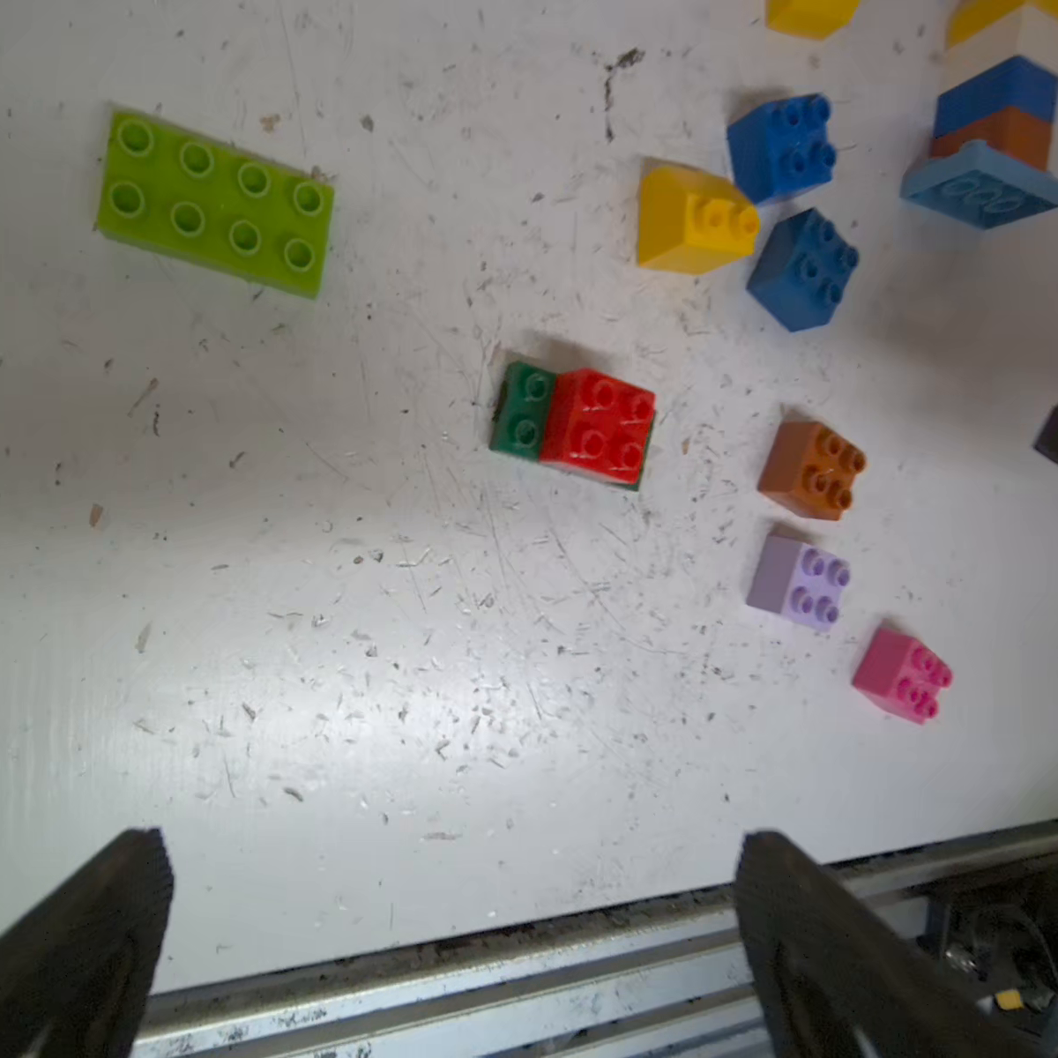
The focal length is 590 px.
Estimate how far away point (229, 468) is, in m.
0.193
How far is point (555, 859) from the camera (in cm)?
25.0
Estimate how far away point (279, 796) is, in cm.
20.9
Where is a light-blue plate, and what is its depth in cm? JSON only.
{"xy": [986, 189], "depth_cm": 26.6}
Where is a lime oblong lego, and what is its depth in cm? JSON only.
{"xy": [214, 203], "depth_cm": 17.5}
